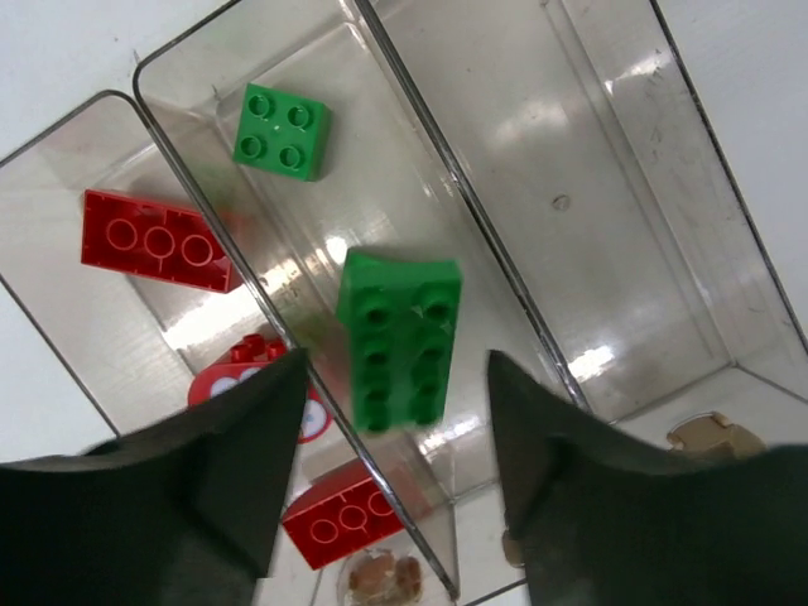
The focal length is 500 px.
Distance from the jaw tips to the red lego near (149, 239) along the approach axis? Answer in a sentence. Along the tool axis, the red lego near (149, 239) sits beyond the tool tip by 0.068 m.
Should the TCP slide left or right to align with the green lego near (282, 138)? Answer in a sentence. With respect to the fingers, the green lego near (282, 138) is located on the left.
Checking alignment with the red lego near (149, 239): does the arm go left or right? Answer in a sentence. To center on the red lego near (149, 239), the arm must translate left.
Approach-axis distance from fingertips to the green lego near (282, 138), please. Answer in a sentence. Looking down the gripper's axis, the fingertips are behind the green lego near (282, 138) by 0.094 m.
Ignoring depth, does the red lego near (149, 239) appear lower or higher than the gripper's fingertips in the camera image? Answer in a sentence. In the camera image, the red lego near (149, 239) appears higher than the gripper's fingertips.
